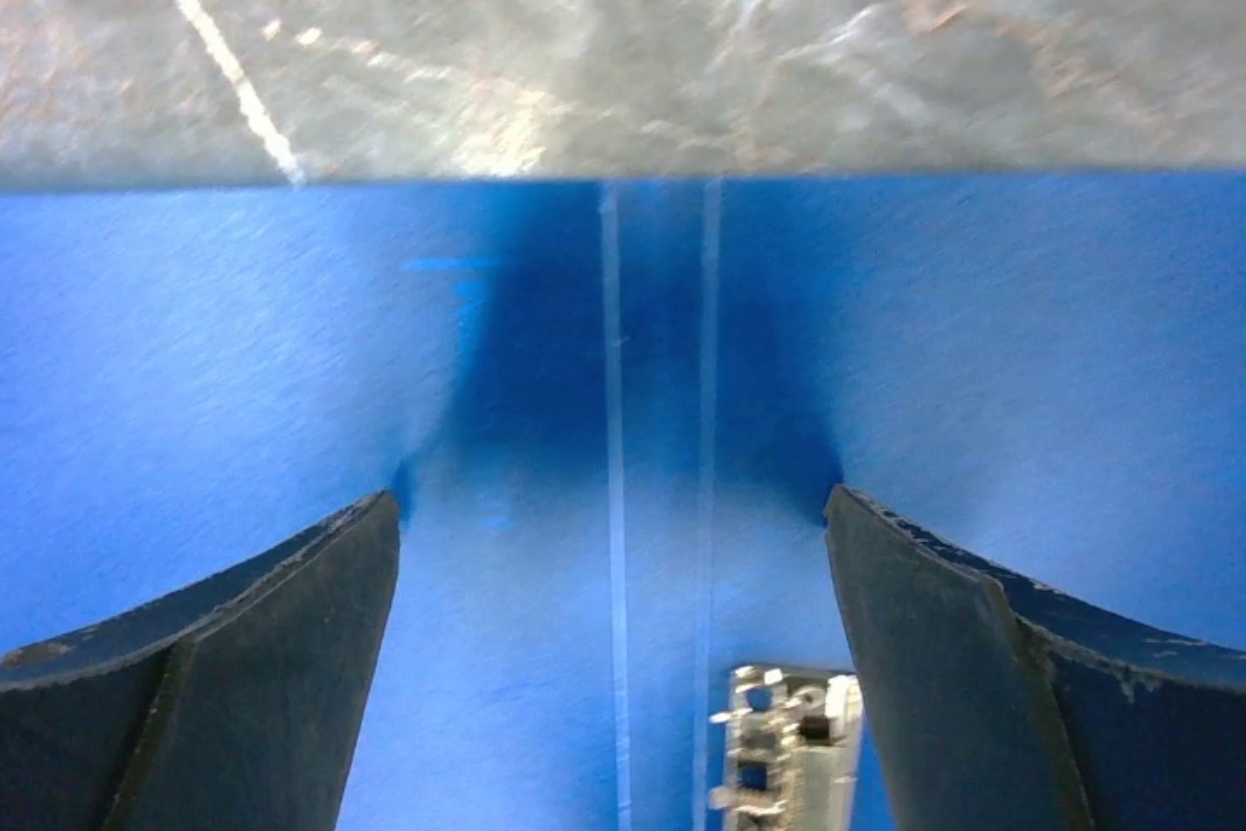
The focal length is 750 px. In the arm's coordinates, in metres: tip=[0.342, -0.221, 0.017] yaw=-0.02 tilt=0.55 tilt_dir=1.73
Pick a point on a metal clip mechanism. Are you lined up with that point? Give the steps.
Metal clip mechanism: pixel (791, 719)
Going straight down, the gripper lands at: (618, 492)
Gap right in the image: about 0.040 m
Gap up in the image: about -0.054 m
Image right, in the arm's axes = (cos(yaw), sin(yaw)) = (cos(-0.02), sin(-0.02)) = (1.000, -0.020)
Image up, in the arm's axes = (-sin(yaw), cos(yaw)) = (0.020, 1.000)
Move = gap right * image right + gap up * image up = 0.040 * (1.000, -0.020) + (-0.054) * (0.020, 1.000) = (0.039, -0.055) m
Target = tip + move = (0.342, -0.221) + (0.039, -0.055) = (0.381, -0.276) m
Length of the move = sqrt(0.039^2 + (-0.055)^2) = 0.067 m
Lined up (within 0.02 m)? 0.067 >= 0.02, so no
